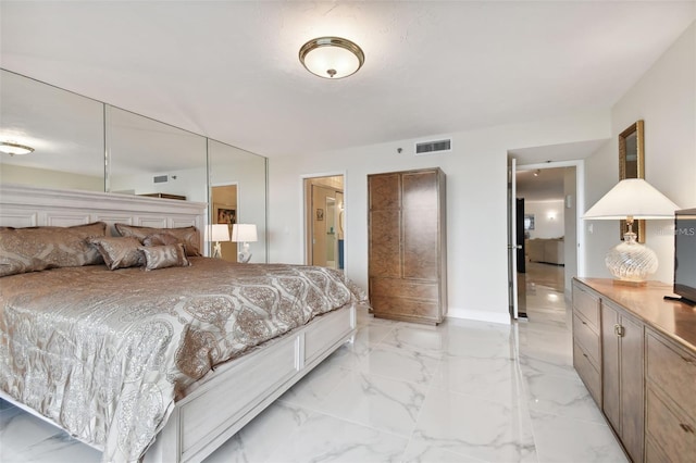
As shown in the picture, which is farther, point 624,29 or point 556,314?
point 556,314

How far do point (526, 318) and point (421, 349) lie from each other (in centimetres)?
185

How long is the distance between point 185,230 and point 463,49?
3.41m

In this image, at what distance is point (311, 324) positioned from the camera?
2242mm

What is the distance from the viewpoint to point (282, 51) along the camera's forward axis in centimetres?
210

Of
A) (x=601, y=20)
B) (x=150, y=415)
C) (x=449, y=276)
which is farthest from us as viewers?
(x=449, y=276)

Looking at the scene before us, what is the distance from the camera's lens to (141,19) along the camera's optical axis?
5.87 feet

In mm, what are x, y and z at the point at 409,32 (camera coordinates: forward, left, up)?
(1903, -406, 1317)

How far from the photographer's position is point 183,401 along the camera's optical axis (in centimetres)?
125

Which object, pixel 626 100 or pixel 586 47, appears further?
pixel 626 100

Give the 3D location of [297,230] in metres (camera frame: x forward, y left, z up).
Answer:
(4.95, 0.87, 0.01)

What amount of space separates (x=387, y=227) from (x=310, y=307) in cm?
186

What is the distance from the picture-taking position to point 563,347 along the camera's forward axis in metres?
2.84

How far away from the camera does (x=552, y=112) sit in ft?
10.5

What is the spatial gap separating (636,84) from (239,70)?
343 centimetres

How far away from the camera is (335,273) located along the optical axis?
2.71 m

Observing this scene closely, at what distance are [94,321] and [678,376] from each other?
7.62 feet

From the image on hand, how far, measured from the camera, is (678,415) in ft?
3.30

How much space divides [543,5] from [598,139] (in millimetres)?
2235

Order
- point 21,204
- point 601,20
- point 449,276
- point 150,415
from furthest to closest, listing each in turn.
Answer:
point 449,276 > point 21,204 > point 601,20 > point 150,415

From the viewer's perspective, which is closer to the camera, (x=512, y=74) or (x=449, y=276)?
(x=512, y=74)

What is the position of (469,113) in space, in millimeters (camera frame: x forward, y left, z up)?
(3223, -1355, 1318)

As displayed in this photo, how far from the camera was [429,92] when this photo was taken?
8.99 feet
